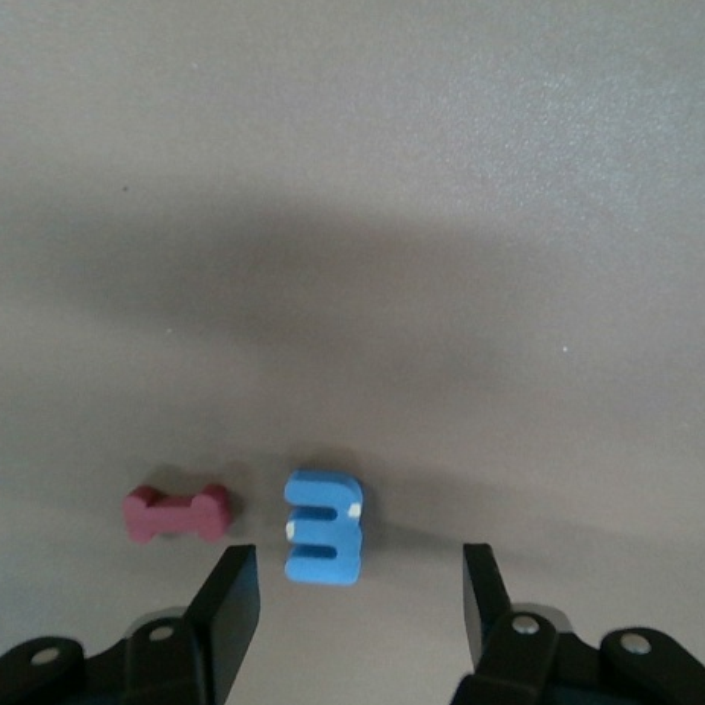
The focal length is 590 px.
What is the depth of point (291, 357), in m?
0.18
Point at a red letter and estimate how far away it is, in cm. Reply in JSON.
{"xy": [175, 513], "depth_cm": 18.5}
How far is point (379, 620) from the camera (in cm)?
20.0
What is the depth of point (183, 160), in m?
0.16
